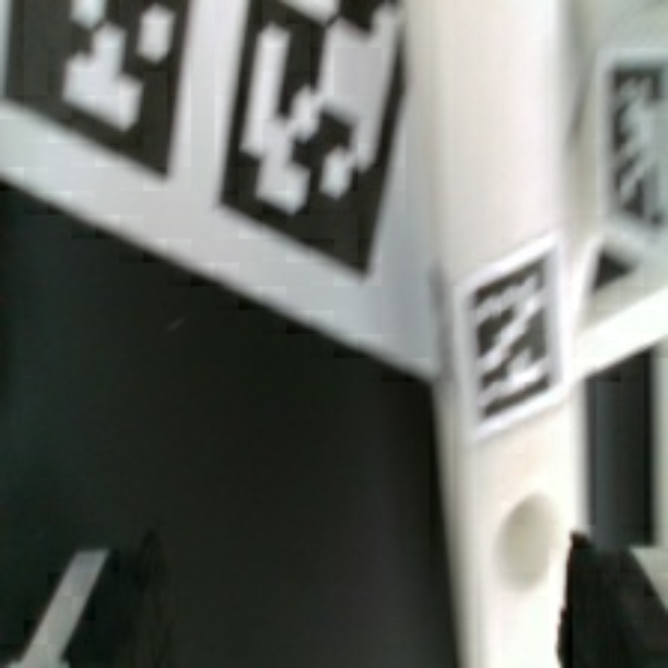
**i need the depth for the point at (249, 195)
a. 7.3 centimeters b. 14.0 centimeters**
b

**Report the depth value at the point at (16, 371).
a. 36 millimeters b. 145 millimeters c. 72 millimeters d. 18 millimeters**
b

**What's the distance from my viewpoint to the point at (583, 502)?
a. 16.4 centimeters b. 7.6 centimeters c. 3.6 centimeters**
a

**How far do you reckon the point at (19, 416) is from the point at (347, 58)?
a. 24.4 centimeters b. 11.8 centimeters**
b

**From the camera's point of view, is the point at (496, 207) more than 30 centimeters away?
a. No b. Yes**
a

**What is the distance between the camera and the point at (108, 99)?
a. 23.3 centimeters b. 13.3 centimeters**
b

